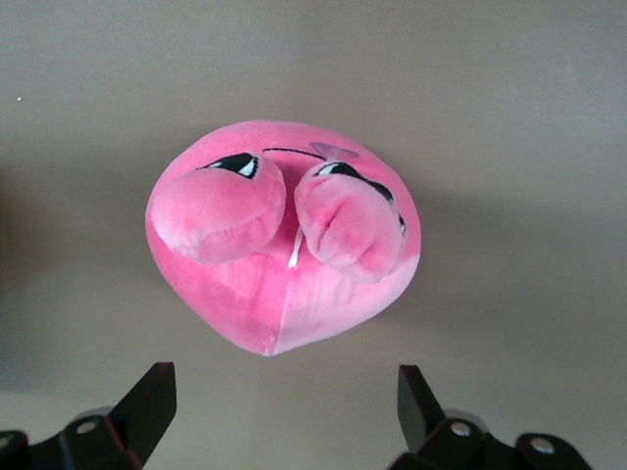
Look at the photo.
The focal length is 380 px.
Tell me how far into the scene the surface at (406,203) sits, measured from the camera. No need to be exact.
252 millimetres
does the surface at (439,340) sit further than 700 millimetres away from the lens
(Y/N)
N
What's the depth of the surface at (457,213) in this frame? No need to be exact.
321 millimetres
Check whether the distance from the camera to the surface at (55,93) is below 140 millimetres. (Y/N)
N
